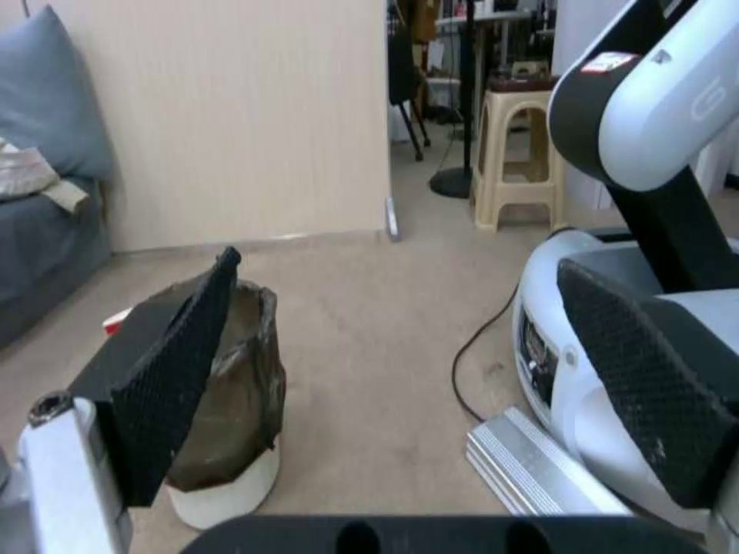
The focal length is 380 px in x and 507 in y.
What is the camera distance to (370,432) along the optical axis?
2.560 feet

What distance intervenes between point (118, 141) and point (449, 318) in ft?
4.529

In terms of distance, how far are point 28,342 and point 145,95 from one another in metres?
0.767

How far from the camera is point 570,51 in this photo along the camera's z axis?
5.716 ft

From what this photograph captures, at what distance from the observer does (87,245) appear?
55.66 inches

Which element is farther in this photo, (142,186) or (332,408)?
(142,186)

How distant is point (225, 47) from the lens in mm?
1422

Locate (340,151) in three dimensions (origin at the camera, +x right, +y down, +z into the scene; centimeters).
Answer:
(-12.7, -39.0, 157.1)

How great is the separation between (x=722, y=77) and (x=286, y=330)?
3.244ft

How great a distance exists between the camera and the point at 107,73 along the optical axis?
1.413 m

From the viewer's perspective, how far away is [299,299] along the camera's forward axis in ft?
4.077

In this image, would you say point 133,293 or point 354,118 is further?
point 354,118

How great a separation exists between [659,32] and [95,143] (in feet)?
5.599

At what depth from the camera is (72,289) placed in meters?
1.356

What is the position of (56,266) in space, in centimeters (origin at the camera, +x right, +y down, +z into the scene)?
(-105.4, -2.6, 125.0)

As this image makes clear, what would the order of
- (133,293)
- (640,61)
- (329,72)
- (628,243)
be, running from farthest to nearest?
(329,72) > (133,293) > (628,243) > (640,61)

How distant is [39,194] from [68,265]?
0.643 ft

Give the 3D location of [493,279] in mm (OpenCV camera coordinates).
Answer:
(410, 7, 1270)

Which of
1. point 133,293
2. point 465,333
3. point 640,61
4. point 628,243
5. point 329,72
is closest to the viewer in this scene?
point 640,61

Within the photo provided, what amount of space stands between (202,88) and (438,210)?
1.097 meters

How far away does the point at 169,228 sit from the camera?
1.603m

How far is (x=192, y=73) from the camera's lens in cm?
143.7

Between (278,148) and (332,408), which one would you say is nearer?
(332,408)
